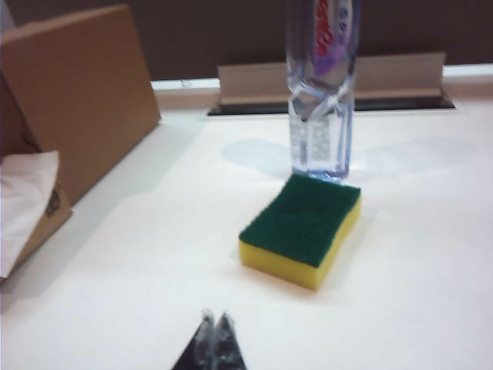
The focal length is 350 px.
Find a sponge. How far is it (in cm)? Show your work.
Pixel: (291, 242)
Edge pixels: (266, 207), (339, 246)
Size in pixels = √((339 − 266)² + (246 − 207)²) = 83 px
Real size ≈ 6.8 cm
Distance from the camera = focal length × real size ÷ size in pixels = 350 × 6.8 ÷ 83 = 28.7 cm
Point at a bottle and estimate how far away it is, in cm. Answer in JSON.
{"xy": [320, 26], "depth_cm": 27.9}
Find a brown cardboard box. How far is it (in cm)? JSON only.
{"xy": [78, 98], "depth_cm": 38.9}
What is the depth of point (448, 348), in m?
0.214
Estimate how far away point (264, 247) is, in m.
0.267
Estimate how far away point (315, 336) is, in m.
0.230
